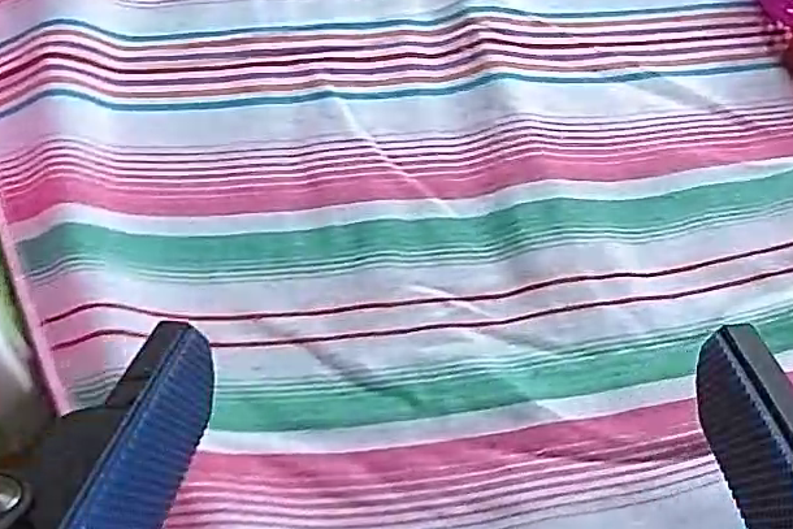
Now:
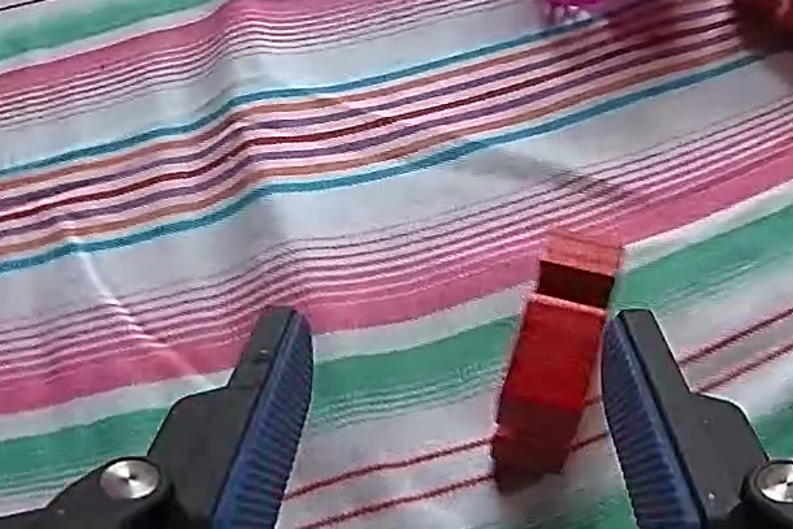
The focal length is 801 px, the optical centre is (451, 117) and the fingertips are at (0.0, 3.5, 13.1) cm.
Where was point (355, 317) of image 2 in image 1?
[568, 173]
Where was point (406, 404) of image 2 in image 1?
[604, 238]
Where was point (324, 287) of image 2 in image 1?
[546, 149]
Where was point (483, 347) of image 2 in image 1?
[659, 210]
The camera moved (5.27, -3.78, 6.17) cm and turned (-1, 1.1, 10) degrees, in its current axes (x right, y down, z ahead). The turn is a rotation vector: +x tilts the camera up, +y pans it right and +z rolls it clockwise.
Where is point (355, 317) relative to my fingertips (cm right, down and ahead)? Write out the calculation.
Same point in image 1: (568, 173)
Lens distortion: small
With the camera's turn undone = (568, 173) rotated by (1, -1.1, -10) degrees = (559, 139)
Disparity in x = 559 - 355 = 204 px
Pixels from centre = 559 - 451 = 108 px
Depth = (focal length · move right - pixels from centre · move ahead) / disparity = (801 · 5.27 - 108 · 6.17) / 204 = (4221.27 - 666.36) / 204 = 3554.91 / 204 = 17.4 cm
Right of the camera ≈ -2.1 cm
Down from the camera ≈ 4.5 cm
Offset = (right, down, depth) - fingertips = (-2.1, 4.5, 17.4) - (0.0, 3.5, 13.1) = (-2.1, 1.0, 4.3) cm
If I closed now, would that point be between the fingertips? no
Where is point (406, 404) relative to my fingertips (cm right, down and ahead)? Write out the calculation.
Same point in image 1: (604, 238)
Lens distortion: small
With the camera's turn undone = (604, 238) rotated by (1, -1.1, -10) degrees = (605, 197)
Disparity in y = 197 - 404 = -207 px
Pixels from centre = 197 - 117 = 80 px
Depth = (focal length · move down - pixels from centre · move ahead) / disparity = (801 · (-3.78) - 80 · 6.17) / (-207) = (-3027.78 - 493.6) / (-207) = -3521.38 / (-207) = 17.0 cm
Right of the camera ≈ -1.0 cm
Down from the camera ≈ 6.4 cm
Offset = (right, down, depth) - fingertips = (-1.0, 6.4, 17.0) - (0.0, 3.5, 13.1) = (-1.0, 2.9, 3.9) cm
If I closed now, would that point be between the fingertips? no
